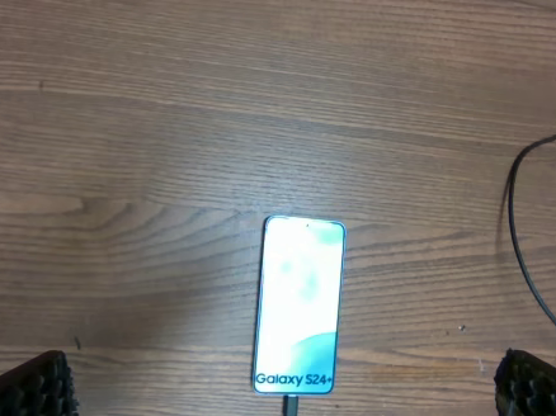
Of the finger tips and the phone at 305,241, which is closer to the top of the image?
the phone at 305,241
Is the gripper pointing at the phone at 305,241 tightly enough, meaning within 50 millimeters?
no
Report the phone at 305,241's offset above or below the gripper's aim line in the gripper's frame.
102 millimeters down
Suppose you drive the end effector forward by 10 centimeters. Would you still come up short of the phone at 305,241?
yes
